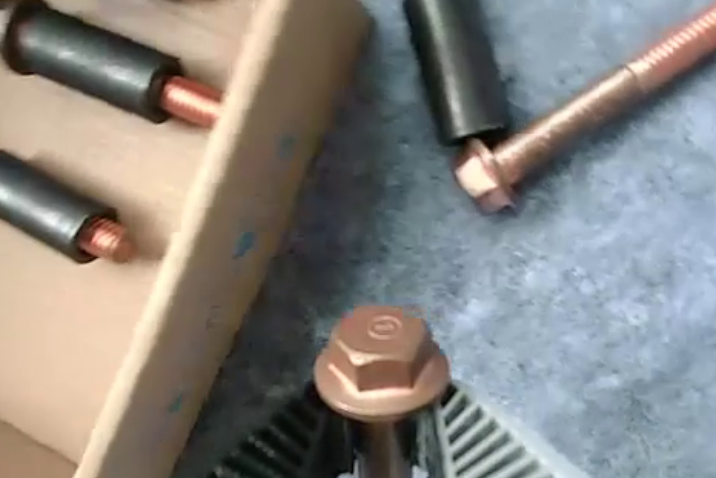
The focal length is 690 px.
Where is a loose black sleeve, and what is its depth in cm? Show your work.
Pixel: (457, 59)
Edges: (422, 71), (494, 51)
Apparent span = sqrt((494 - 422)^2 + (71 - 51)^2) = 75 px
Real span: about 1.7 cm
Depth = focal length * real span / apparent span = 690 * 1.7 / 75 = 15.6 cm
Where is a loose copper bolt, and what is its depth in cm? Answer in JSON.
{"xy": [610, 88], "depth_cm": 15.7}
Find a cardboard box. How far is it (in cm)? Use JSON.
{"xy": [241, 220], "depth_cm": 15.1}
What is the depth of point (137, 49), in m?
0.169
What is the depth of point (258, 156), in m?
0.144
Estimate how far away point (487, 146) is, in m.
0.166
